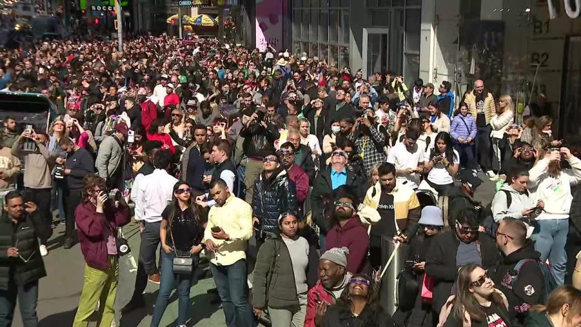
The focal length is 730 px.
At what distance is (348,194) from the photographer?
697 cm

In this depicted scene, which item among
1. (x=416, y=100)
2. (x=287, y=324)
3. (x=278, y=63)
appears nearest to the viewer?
(x=287, y=324)

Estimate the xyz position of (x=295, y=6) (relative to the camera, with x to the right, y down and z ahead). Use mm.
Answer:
(242, -8341, 39062)

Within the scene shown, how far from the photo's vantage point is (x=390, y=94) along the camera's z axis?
1619cm

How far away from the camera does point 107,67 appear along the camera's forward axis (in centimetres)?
2684

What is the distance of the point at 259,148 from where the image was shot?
10.4 m

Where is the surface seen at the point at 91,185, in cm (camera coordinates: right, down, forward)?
(-193, 21, 708)

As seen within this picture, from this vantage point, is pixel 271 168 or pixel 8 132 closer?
pixel 271 168

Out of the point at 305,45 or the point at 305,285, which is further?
the point at 305,45

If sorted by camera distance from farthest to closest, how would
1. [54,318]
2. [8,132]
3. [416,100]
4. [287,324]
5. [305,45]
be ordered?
[305,45] → [416,100] → [8,132] → [54,318] → [287,324]

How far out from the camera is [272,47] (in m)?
38.2

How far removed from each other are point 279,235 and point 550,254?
3.26m

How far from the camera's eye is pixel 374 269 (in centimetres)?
729

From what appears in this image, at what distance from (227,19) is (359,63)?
110 feet

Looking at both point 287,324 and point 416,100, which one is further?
point 416,100

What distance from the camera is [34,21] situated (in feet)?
208

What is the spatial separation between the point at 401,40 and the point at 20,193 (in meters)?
17.6

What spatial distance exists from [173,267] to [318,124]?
7.29 meters

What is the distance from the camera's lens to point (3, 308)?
268 inches

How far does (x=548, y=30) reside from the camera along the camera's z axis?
15.5 metres

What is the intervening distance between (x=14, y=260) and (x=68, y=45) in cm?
3531

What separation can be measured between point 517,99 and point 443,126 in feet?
13.6

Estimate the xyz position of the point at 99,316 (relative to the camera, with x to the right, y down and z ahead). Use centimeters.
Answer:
(-189, 151, 726)
